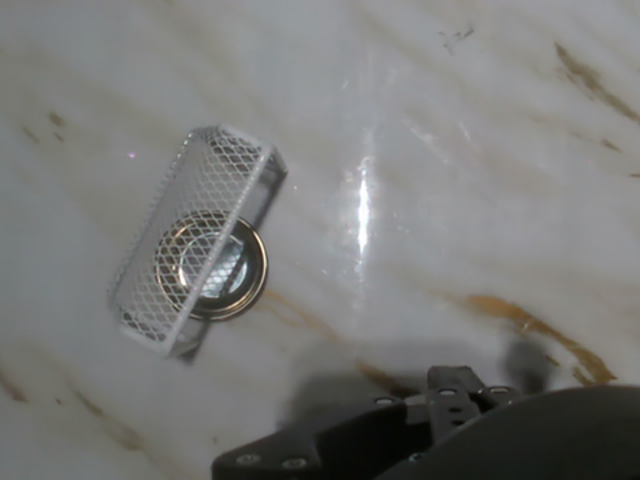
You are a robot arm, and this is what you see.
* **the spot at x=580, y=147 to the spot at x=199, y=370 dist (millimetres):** 254
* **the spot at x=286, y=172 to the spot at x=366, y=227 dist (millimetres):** 56
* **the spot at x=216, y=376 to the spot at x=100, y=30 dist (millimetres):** 214
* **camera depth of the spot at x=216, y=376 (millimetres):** 342
